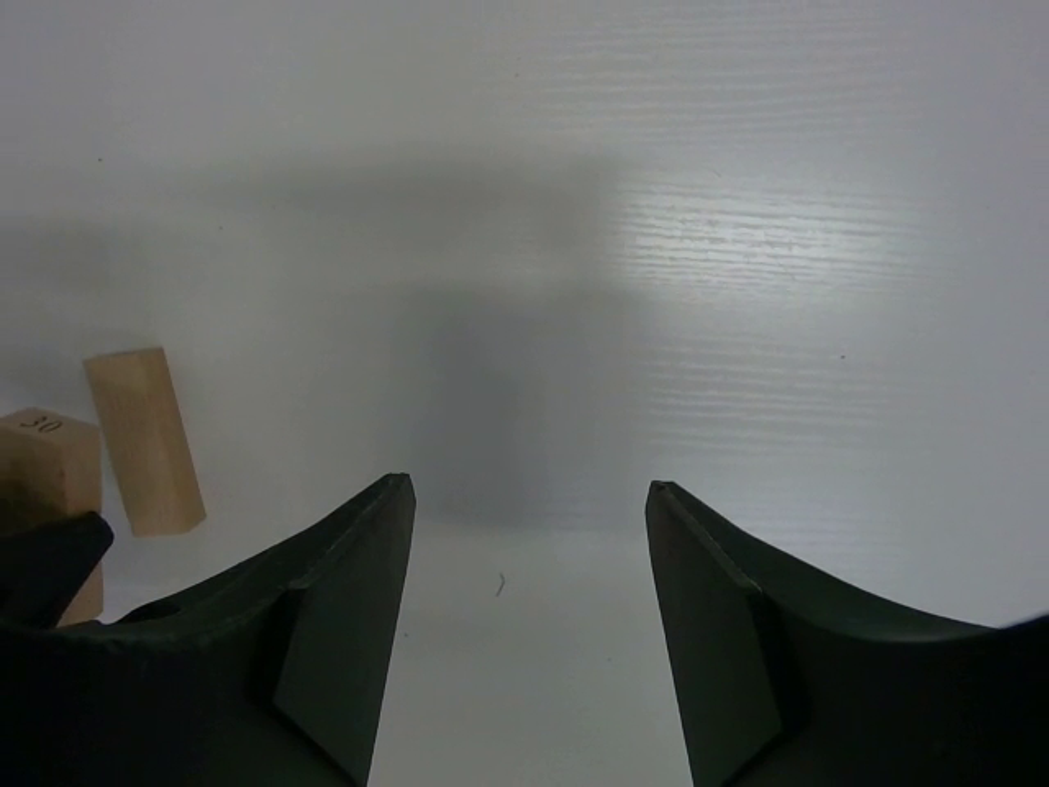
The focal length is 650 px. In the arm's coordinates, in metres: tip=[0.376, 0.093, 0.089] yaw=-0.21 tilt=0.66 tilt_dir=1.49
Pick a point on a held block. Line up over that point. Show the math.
Held block: pixel (49, 468)
Where the gripper would land: (552, 403)
Error right in the picture ≈ -0.147 m
Error up in the picture ≈ -0.007 m
Picture right, in the arm's axes = (cos(yaw), sin(yaw)) = (cos(-0.21), sin(-0.21)) = (0.978, -0.208)
Picture up, in the arm's axes = (-sin(yaw), cos(yaw)) = (0.208, 0.978)
Move = error right * picture right + error up * picture up = -0.147 * (0.978, -0.208) + (-0.007) * (0.208, 0.978) = (-0.145, 0.024) m
Goal = tip + move = (0.376, 0.093) + (-0.145, 0.024) = (0.231, 0.117) m
Distance to move = sqrt((-0.145)^2 + 0.024^2) = 0.147 m
Lined up already (within 0.02 m)? 0.147 >= 0.02, so no
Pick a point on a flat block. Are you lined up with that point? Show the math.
Flat block: pixel (145, 440)
Where the gripper would land: (552, 403)
Error right in the picture ≈ -0.159 m
Error up in the picture ≈ -0.015 m
Picture right, in the arm's axes = (cos(yaw), sin(yaw)) = (cos(-0.21), sin(-0.21)) = (0.978, -0.208)
Picture up, in the arm's axes = (-sin(yaw), cos(yaw)) = (0.208, 0.978)
Move = error right * picture right + error up * picture up = -0.159 * (0.978, -0.208) + (-0.015) * (0.208, 0.978) = (-0.159, 0.018) m
Goal = tip + move = (0.376, 0.093) + (-0.159, 0.018) = (0.217, 0.111) m
Distance to move = sqrt((-0.159)^2 + 0.018^2) = 0.160 m
Lined up (within 0.02 m)? 0.160 >= 0.02, so no
